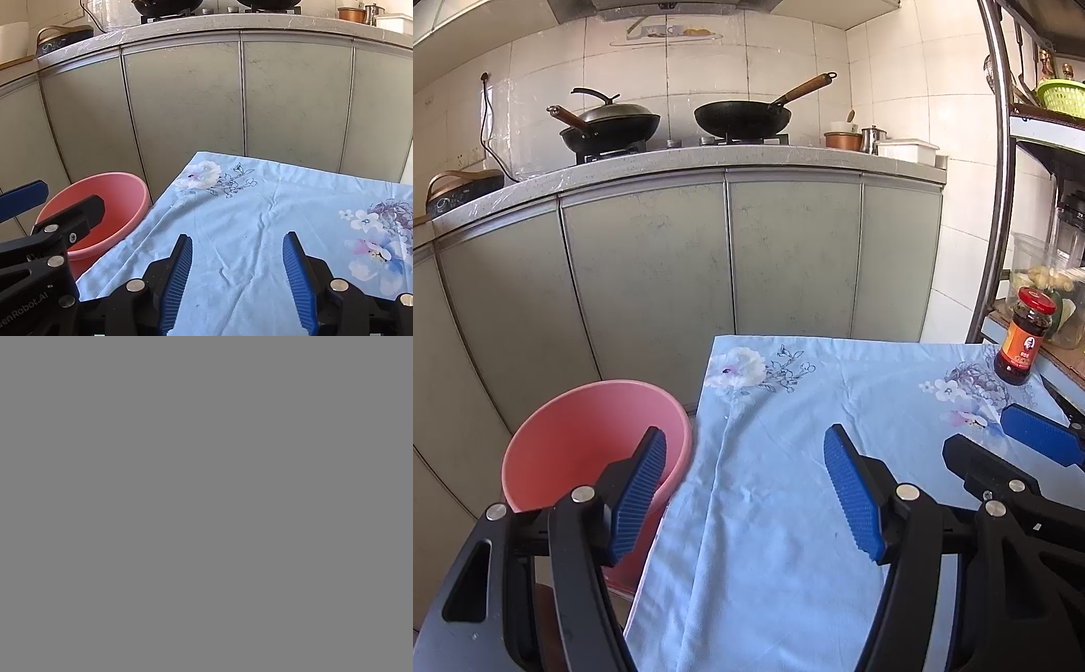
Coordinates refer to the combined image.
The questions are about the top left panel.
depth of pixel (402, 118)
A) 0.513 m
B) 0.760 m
B
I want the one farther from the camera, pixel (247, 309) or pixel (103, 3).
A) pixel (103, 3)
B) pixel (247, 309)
A
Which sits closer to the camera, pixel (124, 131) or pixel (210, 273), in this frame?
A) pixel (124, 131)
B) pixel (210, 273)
B
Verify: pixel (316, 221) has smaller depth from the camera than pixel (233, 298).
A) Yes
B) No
B
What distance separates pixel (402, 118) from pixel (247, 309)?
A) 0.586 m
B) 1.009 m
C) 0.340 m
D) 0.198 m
B
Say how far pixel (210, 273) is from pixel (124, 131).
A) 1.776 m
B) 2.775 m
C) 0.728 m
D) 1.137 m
C
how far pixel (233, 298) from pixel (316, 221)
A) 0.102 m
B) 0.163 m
B
